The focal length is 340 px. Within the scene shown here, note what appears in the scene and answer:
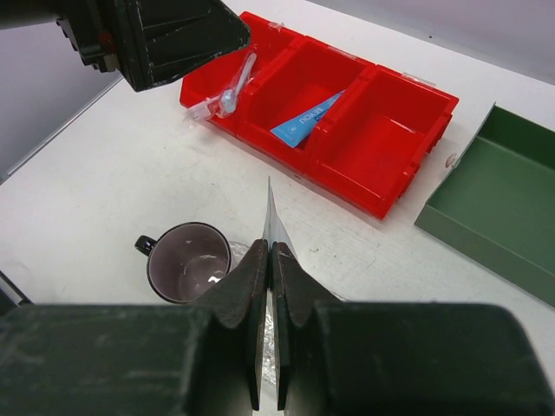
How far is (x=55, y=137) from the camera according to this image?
57.0 cm

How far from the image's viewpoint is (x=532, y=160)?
0.460 meters

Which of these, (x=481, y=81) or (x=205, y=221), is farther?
(x=481, y=81)

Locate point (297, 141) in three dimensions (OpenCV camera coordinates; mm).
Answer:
(30, -88, 461)

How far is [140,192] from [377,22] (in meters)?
0.531

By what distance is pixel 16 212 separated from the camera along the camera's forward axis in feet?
1.665

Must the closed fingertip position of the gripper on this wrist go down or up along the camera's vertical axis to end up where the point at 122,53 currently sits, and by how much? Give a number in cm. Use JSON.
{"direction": "up", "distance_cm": 9.7}

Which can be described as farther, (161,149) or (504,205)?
(161,149)

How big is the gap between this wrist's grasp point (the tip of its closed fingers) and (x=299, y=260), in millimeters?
289

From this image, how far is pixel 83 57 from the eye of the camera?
175 millimetres

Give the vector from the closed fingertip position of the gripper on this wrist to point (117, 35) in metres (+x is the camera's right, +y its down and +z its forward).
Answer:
(-0.075, -0.103, 0.017)

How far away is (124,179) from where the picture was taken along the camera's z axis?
516 mm

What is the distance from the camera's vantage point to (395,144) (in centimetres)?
49.6

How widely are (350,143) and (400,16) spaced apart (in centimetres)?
31.5

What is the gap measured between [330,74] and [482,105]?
0.774 ft

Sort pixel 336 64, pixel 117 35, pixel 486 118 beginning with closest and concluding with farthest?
pixel 117 35, pixel 486 118, pixel 336 64

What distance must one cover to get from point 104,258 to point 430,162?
1.542 ft

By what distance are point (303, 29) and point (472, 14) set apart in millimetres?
283

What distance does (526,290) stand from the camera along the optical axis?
386mm

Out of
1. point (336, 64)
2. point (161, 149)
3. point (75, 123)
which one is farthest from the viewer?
point (75, 123)

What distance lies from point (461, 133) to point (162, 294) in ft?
1.507

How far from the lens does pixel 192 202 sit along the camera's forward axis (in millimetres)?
486

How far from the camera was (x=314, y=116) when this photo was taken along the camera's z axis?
480 millimetres

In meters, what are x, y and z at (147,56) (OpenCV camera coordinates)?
(-0.066, -0.078, 0.175)

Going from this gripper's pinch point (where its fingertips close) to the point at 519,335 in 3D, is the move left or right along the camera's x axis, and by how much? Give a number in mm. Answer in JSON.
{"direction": "right", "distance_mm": 26}

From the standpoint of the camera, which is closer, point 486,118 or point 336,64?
point 486,118

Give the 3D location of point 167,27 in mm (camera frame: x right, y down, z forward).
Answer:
(-58, -96, 180)
